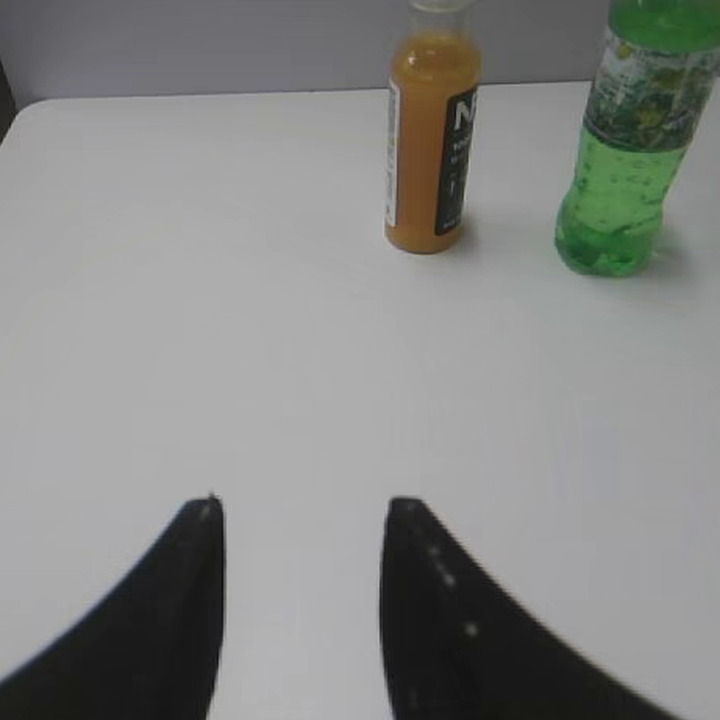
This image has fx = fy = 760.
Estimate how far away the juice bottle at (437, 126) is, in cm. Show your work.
Real size ≈ 4.9 cm
Edge pixels: (388, 125), (474, 128)
Size in the image = √((474 − 388)² + (128 − 125)²) = 86 px
Distance = focal length × real size ÷ size in the image = 760 × 4.9 ÷ 86 = 43.3 cm
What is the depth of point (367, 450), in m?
0.400
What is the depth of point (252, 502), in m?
0.381
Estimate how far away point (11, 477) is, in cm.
39.3
